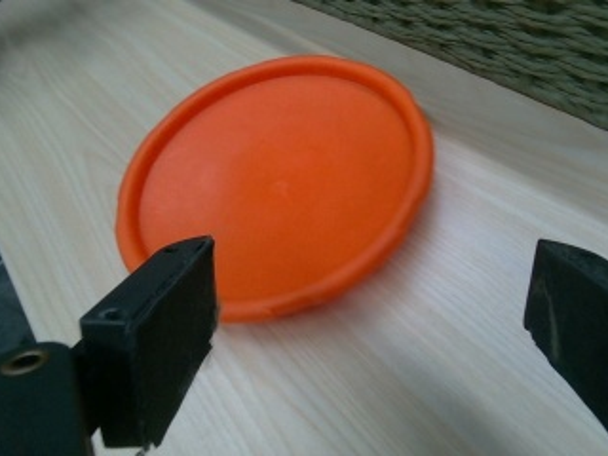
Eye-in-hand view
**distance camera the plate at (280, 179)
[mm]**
205 mm

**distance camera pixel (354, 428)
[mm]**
142 mm

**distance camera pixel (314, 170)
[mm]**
202 mm

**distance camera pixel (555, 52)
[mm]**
167 mm

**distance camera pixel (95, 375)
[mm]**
65 mm

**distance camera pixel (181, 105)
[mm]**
228 mm

